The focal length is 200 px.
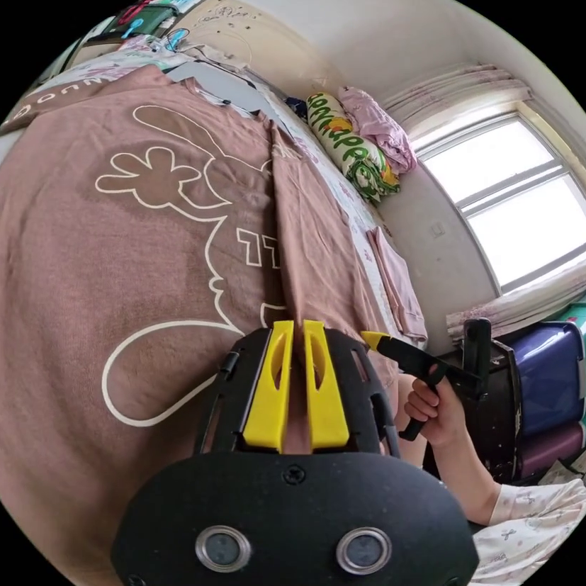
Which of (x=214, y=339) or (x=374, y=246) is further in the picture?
(x=374, y=246)

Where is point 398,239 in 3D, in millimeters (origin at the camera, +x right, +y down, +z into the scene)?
(922, -496, 1591)

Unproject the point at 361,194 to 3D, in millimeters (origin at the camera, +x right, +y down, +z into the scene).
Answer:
(570, -855, 1552)

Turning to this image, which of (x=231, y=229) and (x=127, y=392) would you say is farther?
(x=231, y=229)

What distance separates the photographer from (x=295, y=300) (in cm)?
22.8

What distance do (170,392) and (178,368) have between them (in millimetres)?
19

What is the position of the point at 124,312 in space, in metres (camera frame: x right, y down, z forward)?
(-0.123, 0.010, 0.115)

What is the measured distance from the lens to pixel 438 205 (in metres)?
1.341

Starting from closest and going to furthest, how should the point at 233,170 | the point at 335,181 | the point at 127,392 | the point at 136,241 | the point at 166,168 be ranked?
the point at 127,392
the point at 136,241
the point at 166,168
the point at 233,170
the point at 335,181

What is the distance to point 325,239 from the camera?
394 mm

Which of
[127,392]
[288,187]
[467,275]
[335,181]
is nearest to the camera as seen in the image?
[127,392]

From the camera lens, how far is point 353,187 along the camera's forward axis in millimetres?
1439

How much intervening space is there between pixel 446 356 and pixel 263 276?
1.527 metres

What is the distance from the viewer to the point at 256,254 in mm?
241

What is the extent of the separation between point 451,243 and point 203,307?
5.895ft

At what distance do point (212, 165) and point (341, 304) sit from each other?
295 millimetres

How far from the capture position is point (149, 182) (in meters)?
0.165

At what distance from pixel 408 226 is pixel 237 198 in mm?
1734

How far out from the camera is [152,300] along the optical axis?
13.5 cm

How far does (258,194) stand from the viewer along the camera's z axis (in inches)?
11.78

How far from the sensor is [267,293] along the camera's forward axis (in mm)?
228

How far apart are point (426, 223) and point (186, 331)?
6.140ft

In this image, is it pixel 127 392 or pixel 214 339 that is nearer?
pixel 127 392
